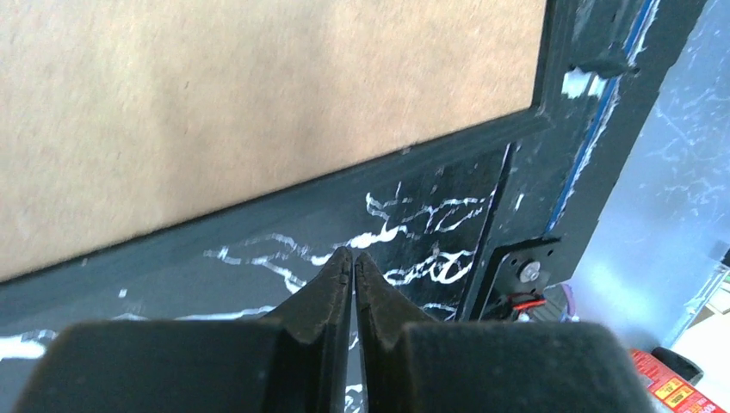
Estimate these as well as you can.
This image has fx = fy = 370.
What distance is the point at (705, 71) from the camera at?
1) 137 millimeters
2) 536 millimeters
3) 271 millimeters
3) 271 millimeters
Distance from camera to the point at (77, 175): does it exceed 95 millimeters?
1) No
2) Yes
2) Yes
Where along the depth axis is the point at (283, 183), counting from the camera?
1) 270 millimeters
2) 102 millimeters
3) 166 millimeters
4) 63 millimeters
3) 166 millimeters
what depth is the point at (649, 128) at
1) 1073 millimeters
2) 2116 millimeters
3) 276 millimeters
4) 544 millimeters
3) 276 millimeters
